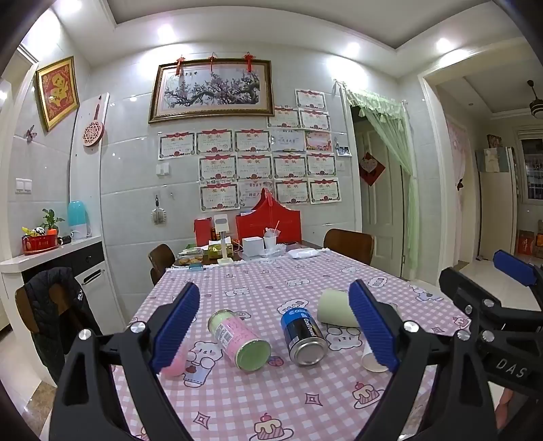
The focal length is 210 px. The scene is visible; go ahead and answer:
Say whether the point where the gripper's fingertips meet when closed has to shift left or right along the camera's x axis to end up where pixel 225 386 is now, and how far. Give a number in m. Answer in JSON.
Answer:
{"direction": "left", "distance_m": 0.075}

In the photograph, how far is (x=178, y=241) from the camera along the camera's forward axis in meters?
1.372

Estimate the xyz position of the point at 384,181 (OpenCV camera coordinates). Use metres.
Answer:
(1.319, -0.543, 2.204)

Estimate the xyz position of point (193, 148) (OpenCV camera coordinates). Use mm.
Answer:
(-562, -557, 1339)

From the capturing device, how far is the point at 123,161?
1.201 m

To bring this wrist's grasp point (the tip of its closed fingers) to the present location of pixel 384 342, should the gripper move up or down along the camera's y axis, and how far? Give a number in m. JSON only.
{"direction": "down", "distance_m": 0.017}

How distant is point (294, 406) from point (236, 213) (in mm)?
1332

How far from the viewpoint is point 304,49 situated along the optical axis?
1.464m

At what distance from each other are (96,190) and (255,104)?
1391 millimetres

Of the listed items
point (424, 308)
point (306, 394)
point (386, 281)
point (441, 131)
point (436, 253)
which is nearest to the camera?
point (306, 394)

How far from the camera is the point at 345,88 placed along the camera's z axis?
1571 millimetres

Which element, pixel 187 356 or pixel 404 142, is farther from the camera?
pixel 404 142

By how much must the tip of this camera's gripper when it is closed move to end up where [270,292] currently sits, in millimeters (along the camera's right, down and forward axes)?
(-8, 167, 496)

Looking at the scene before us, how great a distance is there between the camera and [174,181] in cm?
132.8

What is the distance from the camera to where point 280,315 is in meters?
0.479

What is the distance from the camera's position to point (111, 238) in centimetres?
122.8

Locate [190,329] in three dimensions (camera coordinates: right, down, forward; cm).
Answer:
(-19.1, 23.8, 42.0)

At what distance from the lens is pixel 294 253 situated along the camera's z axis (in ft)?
3.254

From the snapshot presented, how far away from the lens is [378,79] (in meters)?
1.712

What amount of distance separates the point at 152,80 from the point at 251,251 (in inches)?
61.71

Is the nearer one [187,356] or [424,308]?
[187,356]

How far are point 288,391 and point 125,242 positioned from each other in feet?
4.977

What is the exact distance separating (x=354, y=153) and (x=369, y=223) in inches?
43.64

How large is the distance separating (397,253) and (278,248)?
1867 mm

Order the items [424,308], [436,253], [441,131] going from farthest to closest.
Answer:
[436,253]
[441,131]
[424,308]

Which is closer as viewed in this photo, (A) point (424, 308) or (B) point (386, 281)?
(A) point (424, 308)

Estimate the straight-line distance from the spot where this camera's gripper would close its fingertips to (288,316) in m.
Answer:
0.275
